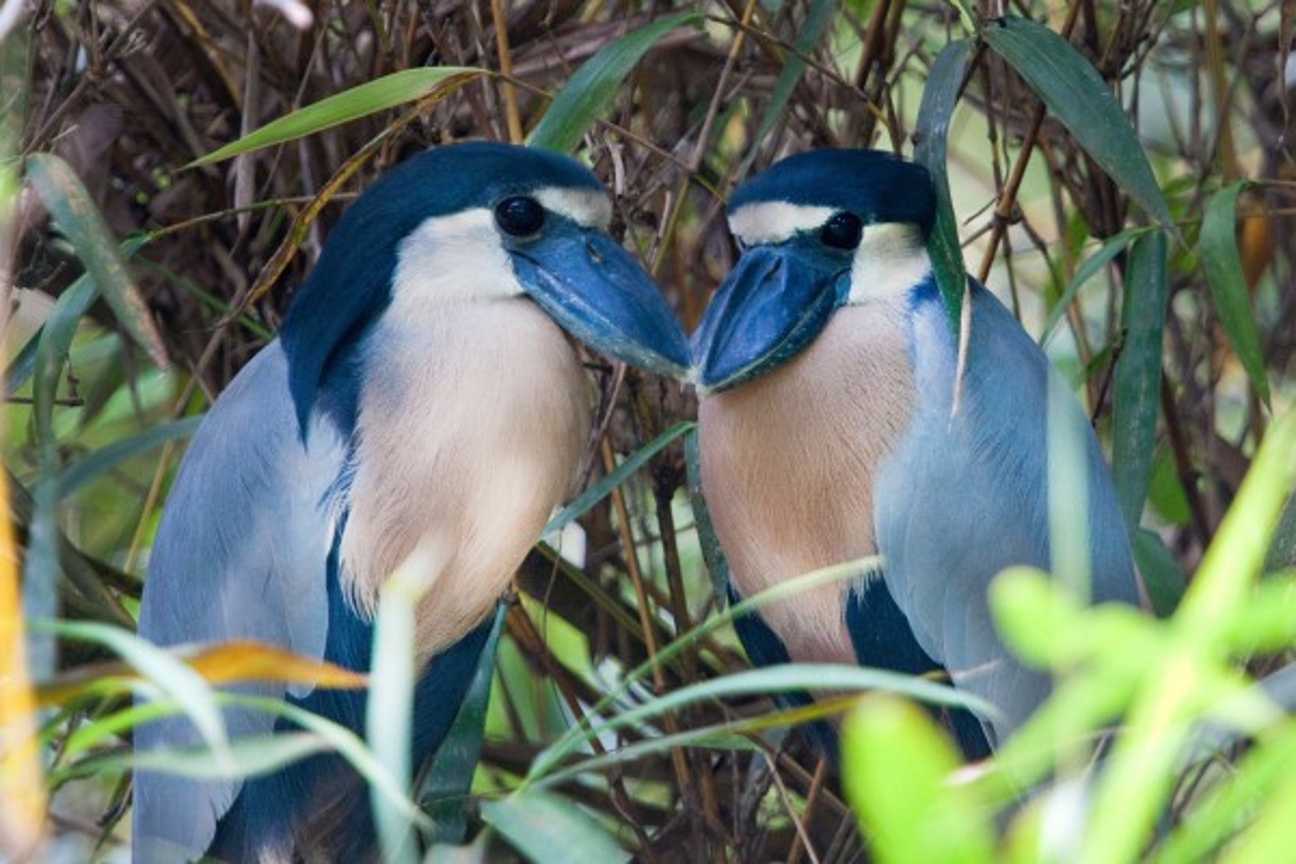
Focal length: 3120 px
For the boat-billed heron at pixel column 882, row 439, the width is 0.6 ft.
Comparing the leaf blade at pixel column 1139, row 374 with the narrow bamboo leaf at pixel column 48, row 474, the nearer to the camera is the narrow bamboo leaf.
